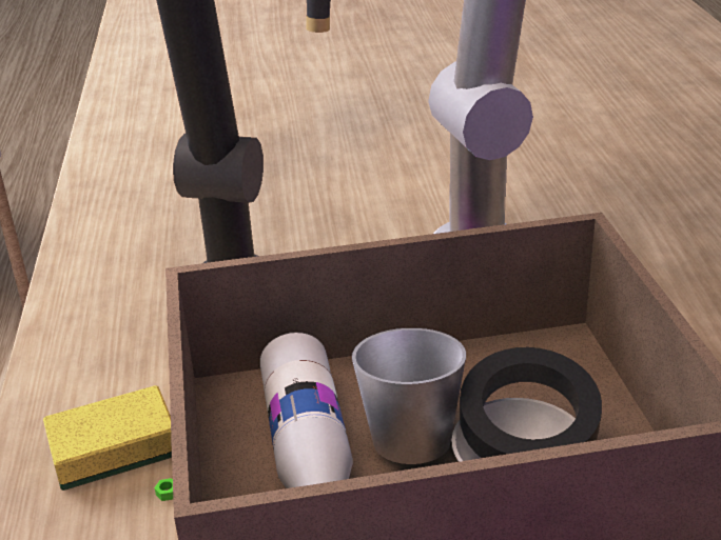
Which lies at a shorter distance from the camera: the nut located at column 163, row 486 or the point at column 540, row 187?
The nearer one is the nut located at column 163, row 486.
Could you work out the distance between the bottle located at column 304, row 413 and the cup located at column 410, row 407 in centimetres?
8.5 cm
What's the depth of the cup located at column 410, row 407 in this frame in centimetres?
The cup located at column 410, row 407 sits about 80.3 cm away.
